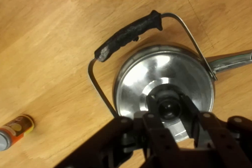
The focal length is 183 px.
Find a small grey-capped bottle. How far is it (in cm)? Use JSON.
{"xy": [11, 133], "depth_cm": 23.0}
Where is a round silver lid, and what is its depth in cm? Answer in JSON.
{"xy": [191, 72], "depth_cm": 17.0}
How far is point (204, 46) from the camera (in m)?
0.24
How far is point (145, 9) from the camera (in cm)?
22.9
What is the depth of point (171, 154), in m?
0.08
